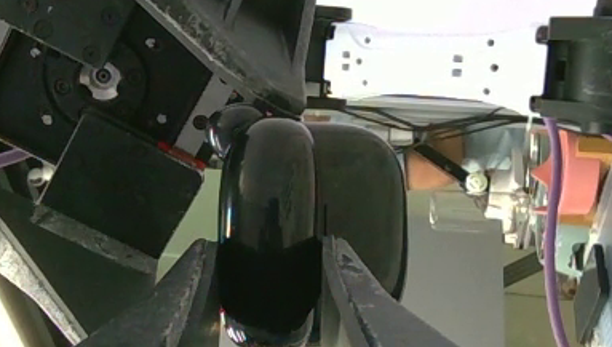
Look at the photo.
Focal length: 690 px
[INFO] deeper object, the spot at pixel (532, 165) vs the spot at pixel (384, 264): the spot at pixel (532, 165)
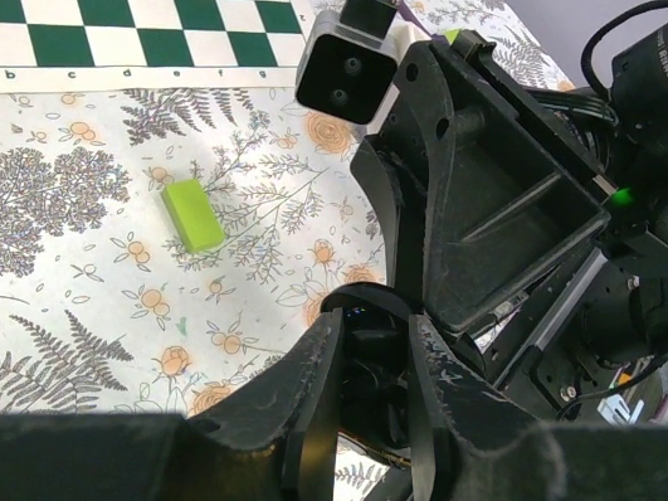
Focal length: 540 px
[INFO] deeper object, the spot at pixel (594, 359) vs the spot at pixel (648, 49): the spot at pixel (594, 359)
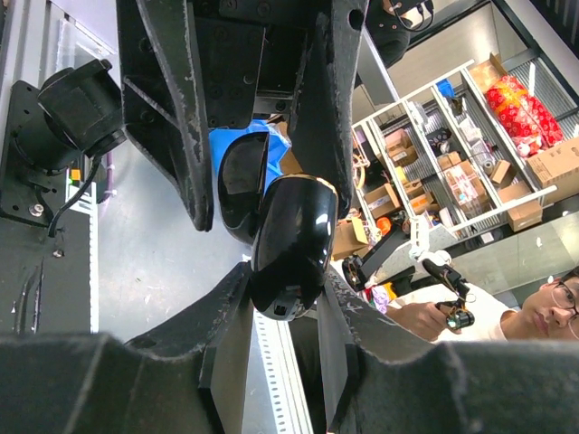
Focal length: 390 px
[INFO] deeper object, the spot at pixel (556, 221) vs the spot at pixel (456, 39): the spot at pixel (456, 39)
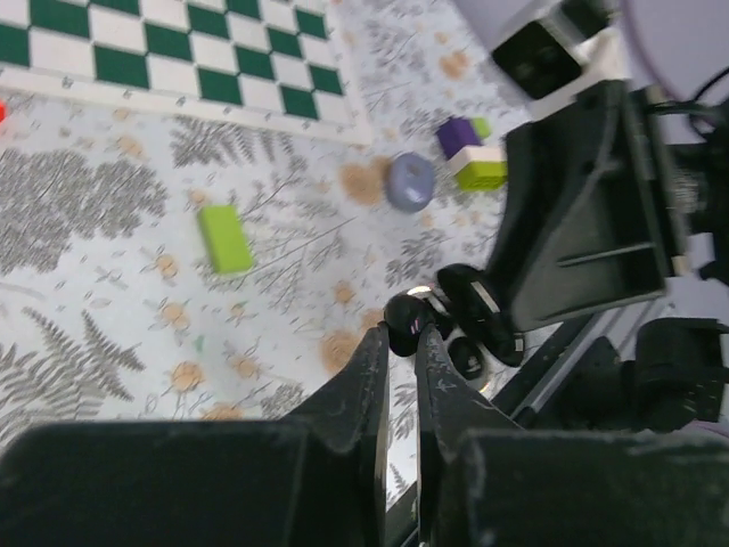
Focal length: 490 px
[INFO] deeper object, the spot at pixel (424, 344) vs the spot at pixel (574, 148): the spot at pixel (574, 148)
